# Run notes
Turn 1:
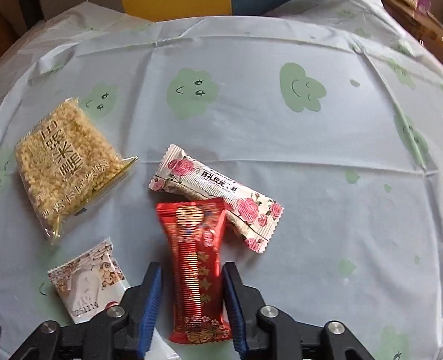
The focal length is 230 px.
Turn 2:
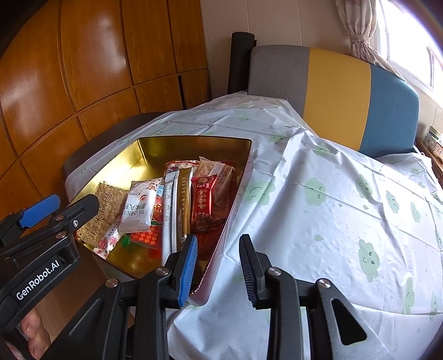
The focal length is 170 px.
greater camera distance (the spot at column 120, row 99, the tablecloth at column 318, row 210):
The spot at column 120, row 99
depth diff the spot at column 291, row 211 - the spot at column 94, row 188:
-41 mm
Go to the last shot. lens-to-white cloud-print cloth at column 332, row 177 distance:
280 mm
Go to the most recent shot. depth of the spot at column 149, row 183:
225 mm
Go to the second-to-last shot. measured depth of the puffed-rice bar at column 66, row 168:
133 mm
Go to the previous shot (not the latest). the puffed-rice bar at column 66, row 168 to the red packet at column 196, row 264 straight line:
112 mm
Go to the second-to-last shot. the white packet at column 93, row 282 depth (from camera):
104 mm
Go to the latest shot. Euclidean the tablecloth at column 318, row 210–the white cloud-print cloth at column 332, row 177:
105 mm
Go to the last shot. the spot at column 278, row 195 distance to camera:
264 mm
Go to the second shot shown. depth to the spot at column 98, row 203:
121 mm
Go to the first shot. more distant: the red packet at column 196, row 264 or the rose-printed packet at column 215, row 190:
The rose-printed packet
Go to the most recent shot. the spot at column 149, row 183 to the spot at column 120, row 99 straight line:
872 mm
